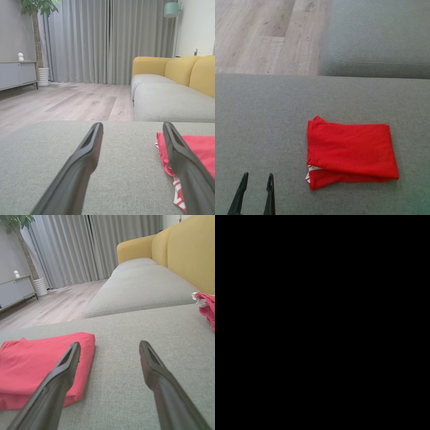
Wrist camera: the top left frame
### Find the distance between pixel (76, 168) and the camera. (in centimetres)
~6.9 cm.

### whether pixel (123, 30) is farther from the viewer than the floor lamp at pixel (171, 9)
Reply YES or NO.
YES.

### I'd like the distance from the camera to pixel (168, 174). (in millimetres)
~247 mm.

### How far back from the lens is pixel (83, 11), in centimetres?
~350.1 cm.

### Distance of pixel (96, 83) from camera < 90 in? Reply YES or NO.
NO.

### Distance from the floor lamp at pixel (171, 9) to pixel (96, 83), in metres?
~2.209 m.

